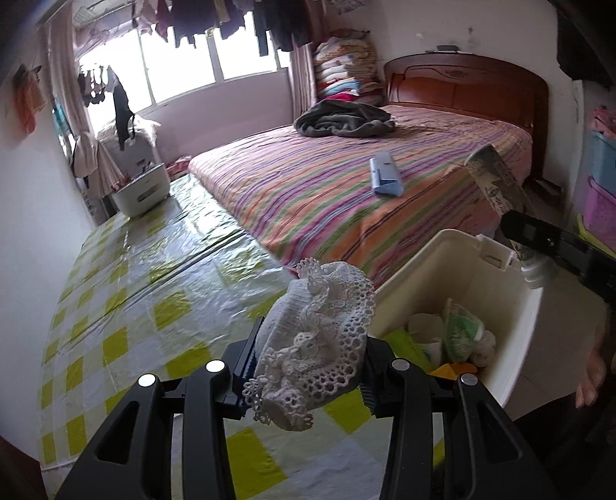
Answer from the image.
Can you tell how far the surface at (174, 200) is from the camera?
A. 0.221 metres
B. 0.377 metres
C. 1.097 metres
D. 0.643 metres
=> D
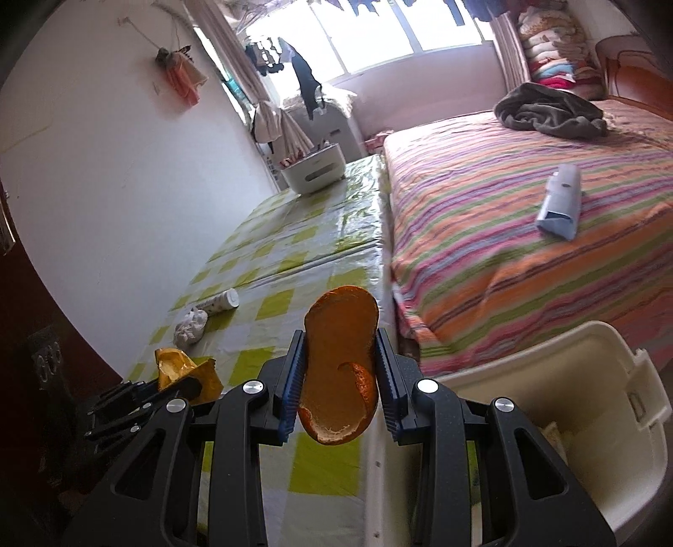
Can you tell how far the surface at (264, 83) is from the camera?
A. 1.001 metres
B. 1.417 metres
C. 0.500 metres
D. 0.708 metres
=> B
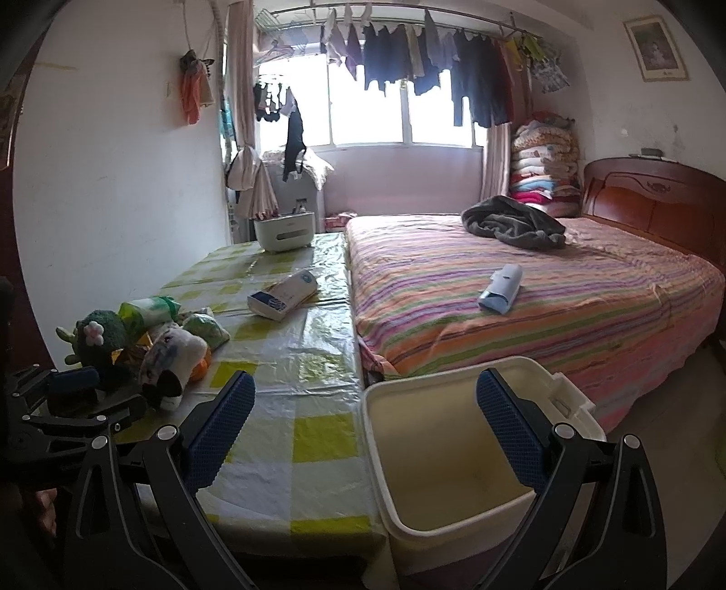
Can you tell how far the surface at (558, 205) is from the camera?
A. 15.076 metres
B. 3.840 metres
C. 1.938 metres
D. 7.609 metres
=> C
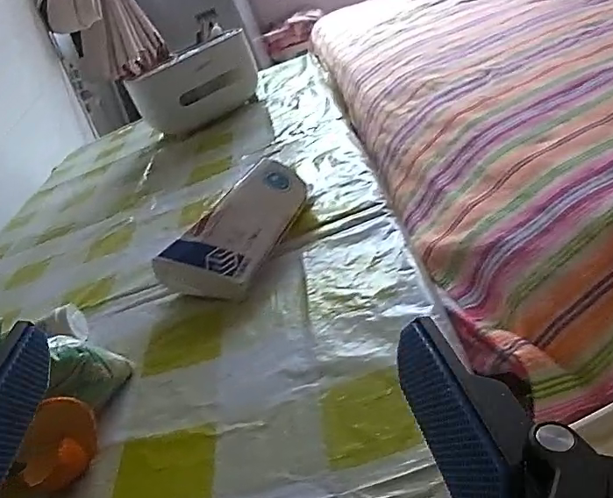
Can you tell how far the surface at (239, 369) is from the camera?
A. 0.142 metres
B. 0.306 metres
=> B
